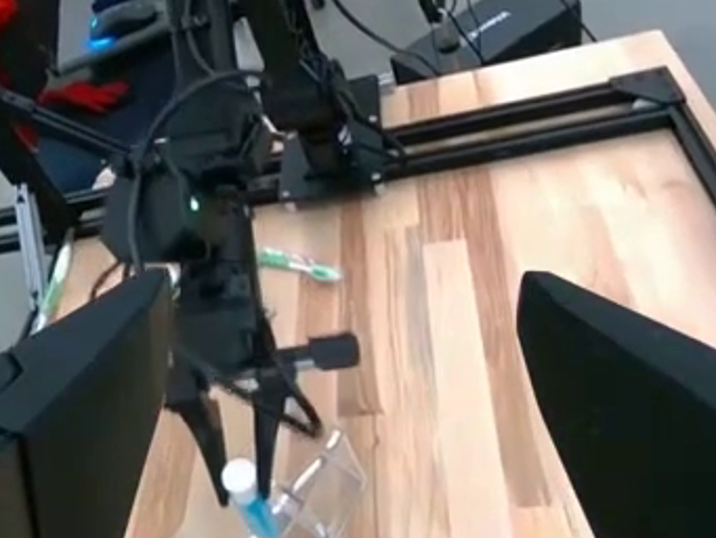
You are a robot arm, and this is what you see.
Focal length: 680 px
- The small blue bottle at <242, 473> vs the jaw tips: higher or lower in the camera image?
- lower
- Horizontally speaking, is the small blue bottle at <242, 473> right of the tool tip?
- no
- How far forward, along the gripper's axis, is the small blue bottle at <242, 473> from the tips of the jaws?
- approx. 25 cm
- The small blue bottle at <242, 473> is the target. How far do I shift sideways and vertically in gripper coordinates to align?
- left: 4 cm and down: 28 cm
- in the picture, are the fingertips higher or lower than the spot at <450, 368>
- higher
